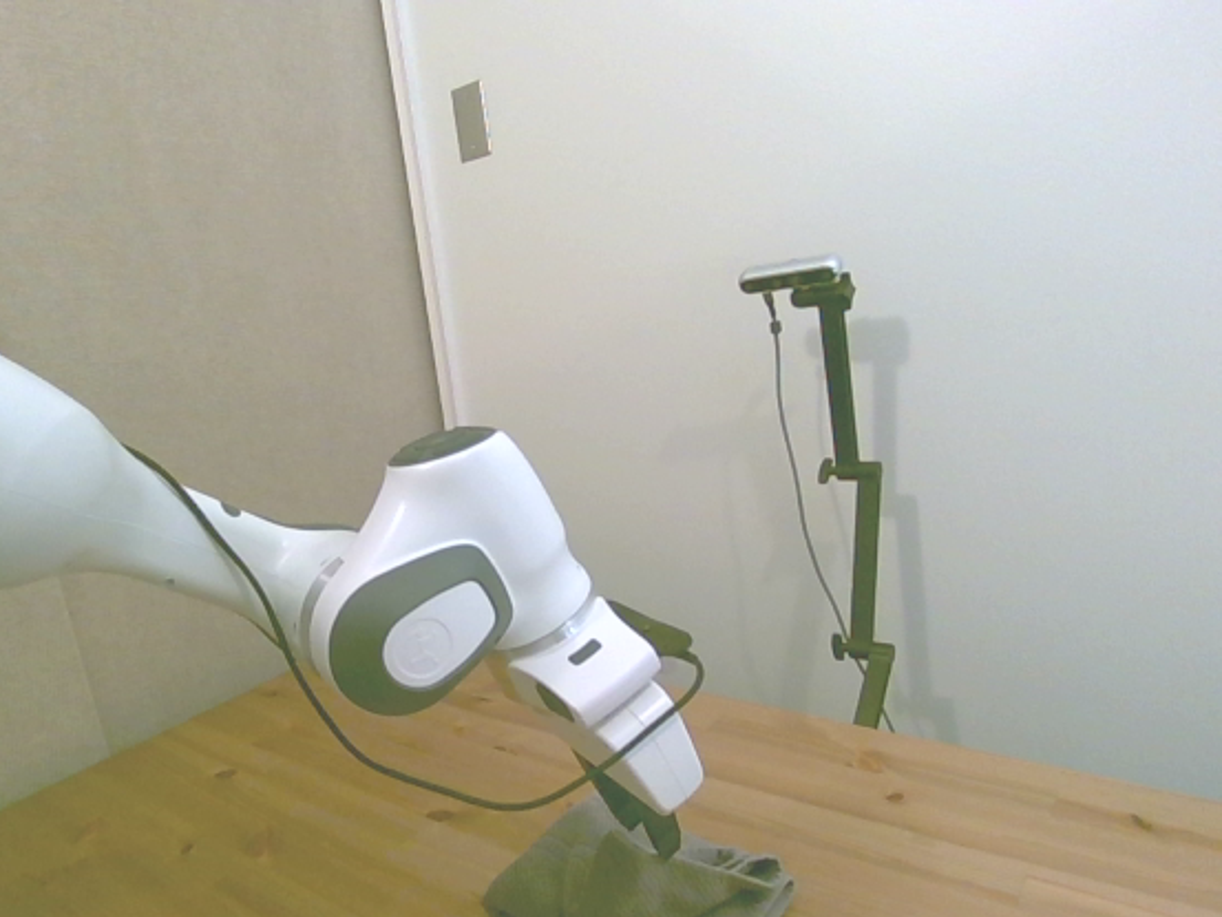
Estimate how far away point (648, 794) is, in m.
0.52
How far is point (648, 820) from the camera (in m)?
0.60
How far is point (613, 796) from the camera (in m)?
0.65
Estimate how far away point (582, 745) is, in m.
0.60
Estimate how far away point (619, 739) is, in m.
0.51
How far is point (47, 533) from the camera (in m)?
0.39
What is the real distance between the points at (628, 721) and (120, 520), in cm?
30.7
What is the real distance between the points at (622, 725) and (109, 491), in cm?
30.6
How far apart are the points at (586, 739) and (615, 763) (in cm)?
3.2
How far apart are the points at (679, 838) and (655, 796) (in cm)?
13.4
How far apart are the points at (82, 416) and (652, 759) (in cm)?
35.5
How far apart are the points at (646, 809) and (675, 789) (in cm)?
8.6
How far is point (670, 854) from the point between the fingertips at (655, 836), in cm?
2.6
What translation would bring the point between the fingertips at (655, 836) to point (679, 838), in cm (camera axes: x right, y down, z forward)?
1.3, -0.7, -2.5
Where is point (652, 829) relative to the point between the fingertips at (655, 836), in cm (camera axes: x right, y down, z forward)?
-0.9, -2.0, -4.5
